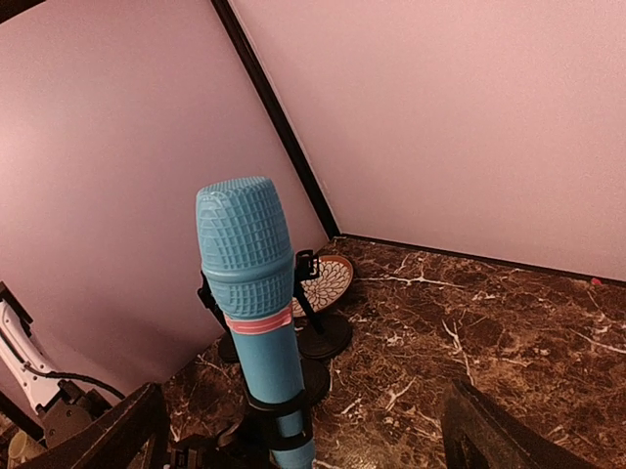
Taking depth into account, the surface at <257, 154> and the surface at <544, 297> are 74.1 centimeters apart.
Between the surface at <326, 346> and the surface at <583, 262>, the distance is 50.8 centimeters.
The scene depth at the surface at <423, 81> is 52.5 centimeters.
The distance from the camera to the surface at <544, 297> is 46.6 centimeters.
A string stretched from the surface at <363, 426> to the surface at <423, 81> would measure 57.5 centimeters.
Along the optical axis, the surface at <424, 230> is offset behind the surface at <363, 426> by 30.8 centimeters.
